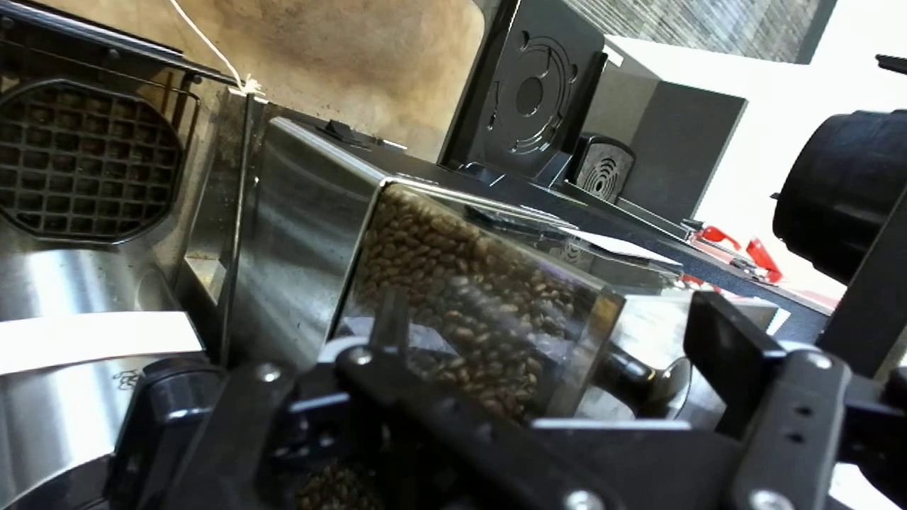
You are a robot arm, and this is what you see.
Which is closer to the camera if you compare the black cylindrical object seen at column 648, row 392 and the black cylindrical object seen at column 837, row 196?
the black cylindrical object seen at column 648, row 392
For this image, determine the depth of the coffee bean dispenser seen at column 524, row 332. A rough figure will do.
approx. 210 millimeters
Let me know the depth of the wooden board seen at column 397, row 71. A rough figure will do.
approx. 562 millimeters
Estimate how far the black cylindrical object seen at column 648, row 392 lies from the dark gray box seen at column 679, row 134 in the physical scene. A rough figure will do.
approx. 794 millimeters
